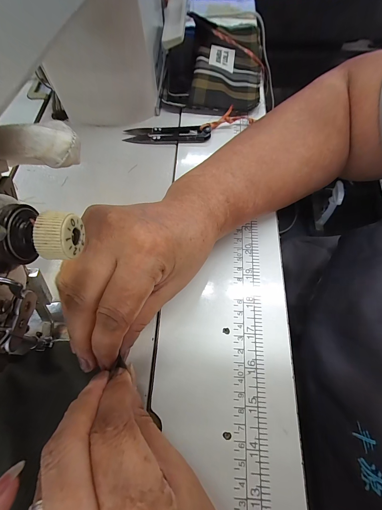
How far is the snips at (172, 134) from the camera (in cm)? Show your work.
Endpoints: (124, 138), (211, 136)
Physical size ~ 10.3 cm
Size in the image = sqrt((211 - 124)**2 + (138 - 136)**2) = 87 px
Focal length ~ 250 px
Distance from the camera = focal length * physical size / size in the image = 250 * 10.3 / 87 = 29.6 cm
